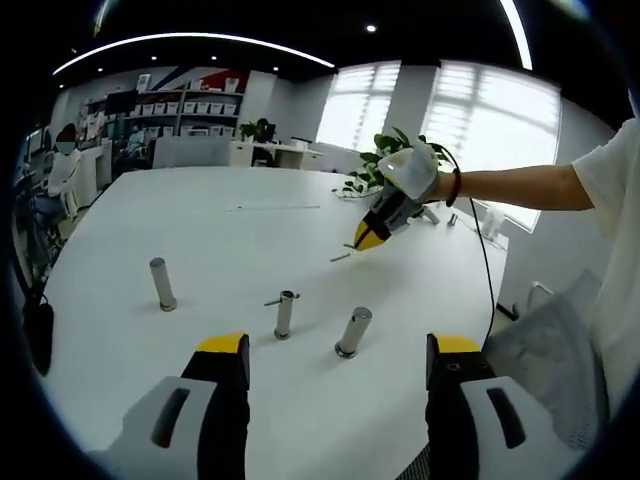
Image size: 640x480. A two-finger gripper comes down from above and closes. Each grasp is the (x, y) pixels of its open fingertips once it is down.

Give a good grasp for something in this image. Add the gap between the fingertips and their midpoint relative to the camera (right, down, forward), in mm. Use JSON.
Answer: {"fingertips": [[266, 324], [293, 309]], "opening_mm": 37, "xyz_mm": [-56, 75, 206]}

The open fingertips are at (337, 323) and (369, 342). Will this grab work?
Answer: Yes

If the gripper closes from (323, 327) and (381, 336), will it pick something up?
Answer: Yes

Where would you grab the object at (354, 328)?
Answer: [[333, 327], [372, 337]]

